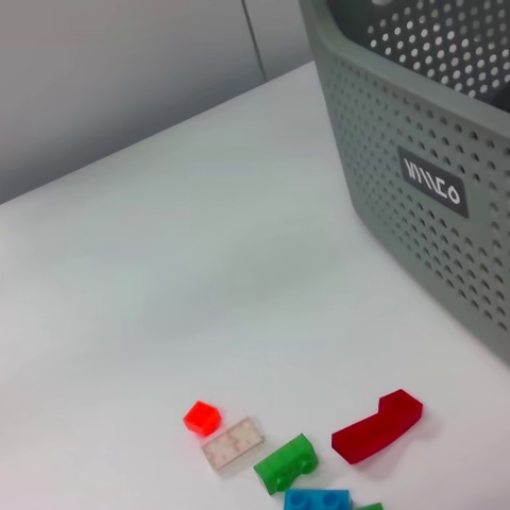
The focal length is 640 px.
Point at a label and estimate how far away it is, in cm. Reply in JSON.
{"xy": [442, 186], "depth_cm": 30.7}
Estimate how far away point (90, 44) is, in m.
0.72
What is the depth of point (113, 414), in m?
0.41
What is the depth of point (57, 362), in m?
0.47
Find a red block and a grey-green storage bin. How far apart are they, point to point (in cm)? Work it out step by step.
Red block: at (364, 438), depth ≈ 32.9 cm
Grey-green storage bin: at (436, 159), depth ≈ 30.1 cm
Gap in the image plane ≈ 13.9 cm
Depth gap = 32.9 − 30.1 = 2.8 cm
Straight-line distance = √(gap in the image plane² + depth gap²) = √(13.9² + 2.8²) = 14.2 cm
